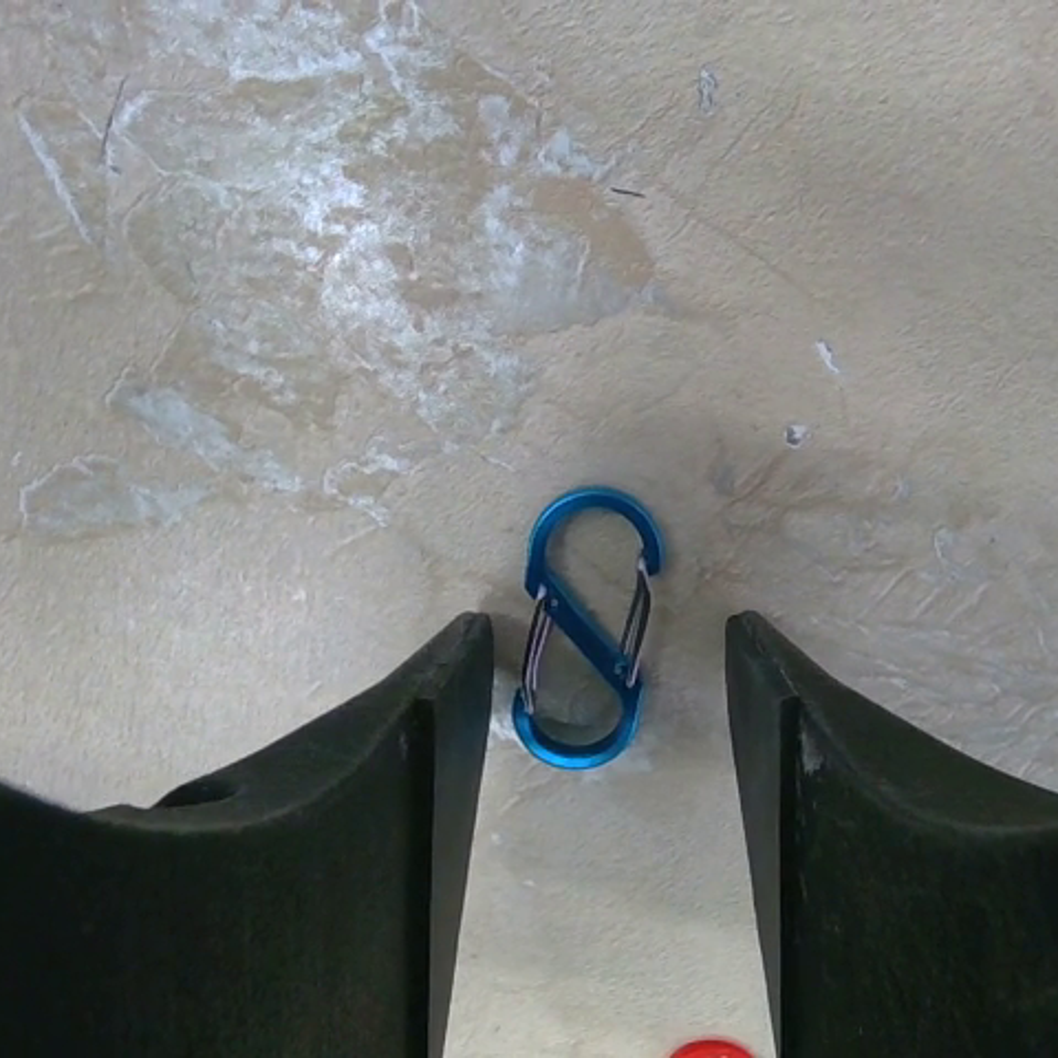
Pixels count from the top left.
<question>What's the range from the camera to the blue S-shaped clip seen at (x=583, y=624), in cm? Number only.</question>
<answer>15.2</answer>
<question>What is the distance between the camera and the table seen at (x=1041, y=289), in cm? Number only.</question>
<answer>13.5</answer>
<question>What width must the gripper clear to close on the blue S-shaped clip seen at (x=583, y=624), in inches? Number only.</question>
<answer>0.8</answer>
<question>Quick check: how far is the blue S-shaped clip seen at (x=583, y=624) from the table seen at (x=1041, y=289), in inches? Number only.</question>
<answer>3.6</answer>
